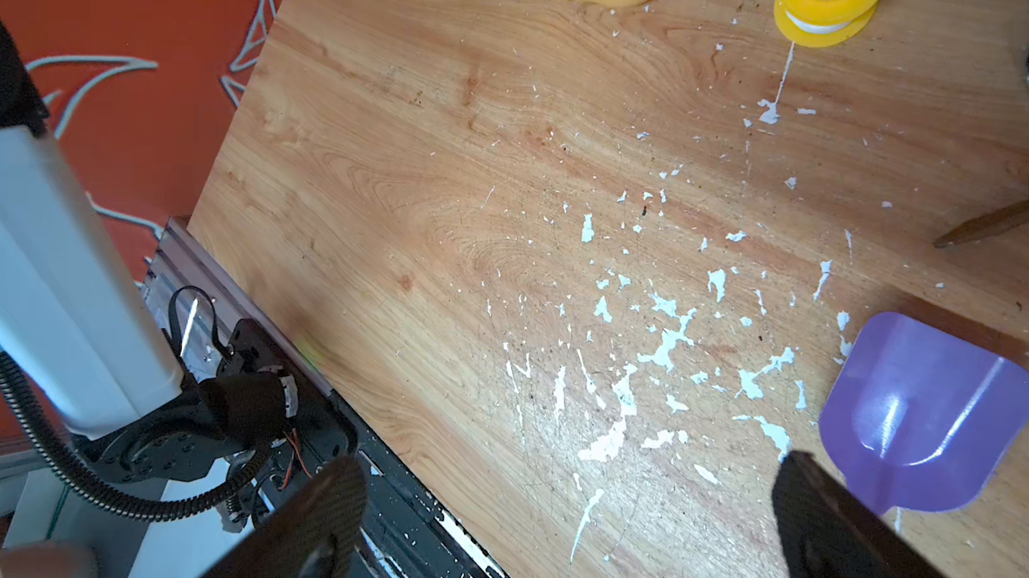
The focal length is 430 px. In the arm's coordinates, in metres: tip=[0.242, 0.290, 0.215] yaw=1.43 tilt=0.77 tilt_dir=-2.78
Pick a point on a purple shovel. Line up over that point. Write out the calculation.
Purple shovel: at (928, 408)
Spot straight below the gripper: (704, 377)
Gap right in the picture ≈ 0.111 m
Gap up in the picture ≈ -0.006 m
Picture right, in the arm's axes = (cos(yaw), sin(yaw)) = (cos(1.43), sin(1.43)) = (0.140, 0.990)
Picture up, in the arm's axes = (-sin(yaw), cos(yaw)) = (-0.990, 0.140)
Move = gap right × picture right + gap up × picture up = 0.111 × (0.140, 0.990) + (-0.006) × (-0.990, 0.140) = (0.021, 0.109) m
New position = tip + move = (0.242, 0.290) + (0.021, 0.109) = (0.263, 0.399) m
Distance to move = √(0.021² + 0.109²) = 0.111 m
Lined up already (within 0.02 m)? 0.111 ≥ 0.02, so no
